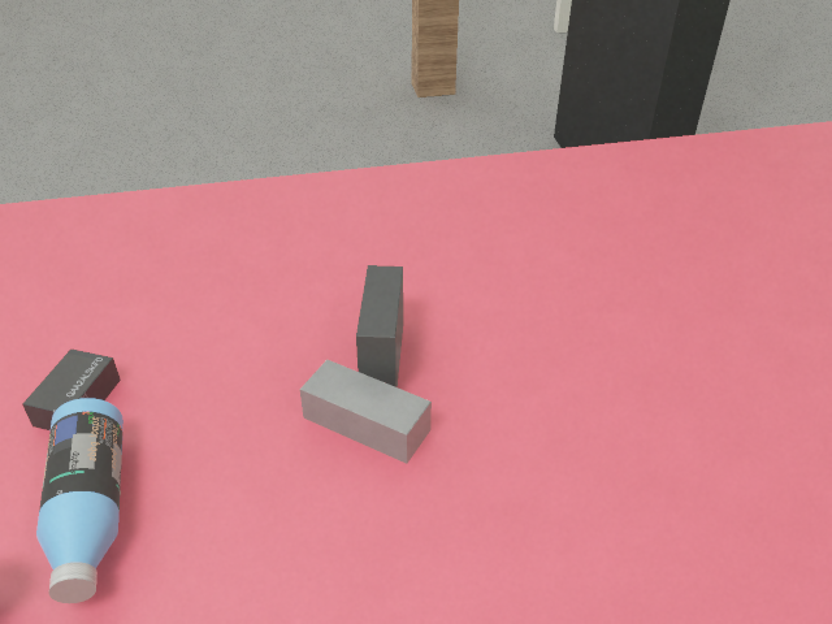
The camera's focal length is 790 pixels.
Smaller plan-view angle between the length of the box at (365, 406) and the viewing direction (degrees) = 62 degrees
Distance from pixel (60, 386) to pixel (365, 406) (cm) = 27 cm
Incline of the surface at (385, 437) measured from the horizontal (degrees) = 90 degrees
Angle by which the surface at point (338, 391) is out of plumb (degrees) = 90 degrees
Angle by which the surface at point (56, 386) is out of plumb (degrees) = 90 degrees
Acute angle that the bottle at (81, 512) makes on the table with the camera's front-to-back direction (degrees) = 14 degrees
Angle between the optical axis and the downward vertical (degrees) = 49 degrees
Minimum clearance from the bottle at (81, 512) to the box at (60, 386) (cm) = 1 cm
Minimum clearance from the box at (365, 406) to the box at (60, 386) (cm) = 18 cm
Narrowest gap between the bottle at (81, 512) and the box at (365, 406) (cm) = 15 cm
